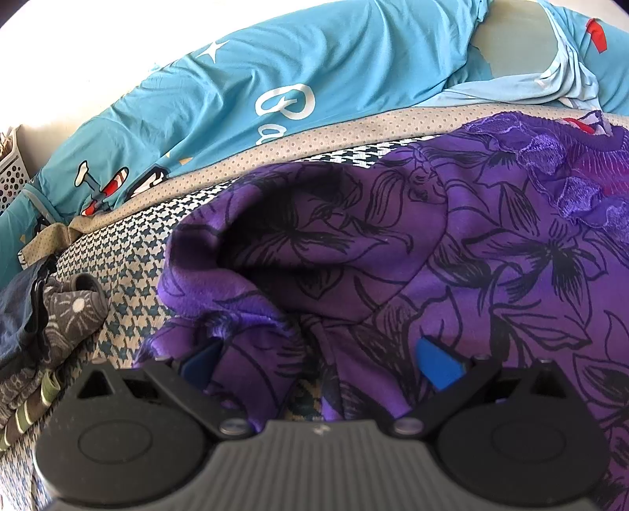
What's the distance to the surface at (122, 100) from the camera position?
Around 0.314 m
What's the distance to the surface at (201, 302) from the camera position?
Around 0.133 m
What's the distance to the surface at (417, 199) from the camera position?
Around 0.183 m
What's the distance to the surface at (166, 203) from the camera position?
Around 0.352 m
What's the distance to the surface at (477, 371) from the camera position?
Around 0.079 m
What's the distance to the surface at (482, 198) from the camera position?
Around 0.164 m
distance from camera to the surface at (553, 123)?
Around 0.172 m
Estimate how far the surface at (417, 199) lies from the surface at (553, 123) in the physical scene.
Around 0.165 m
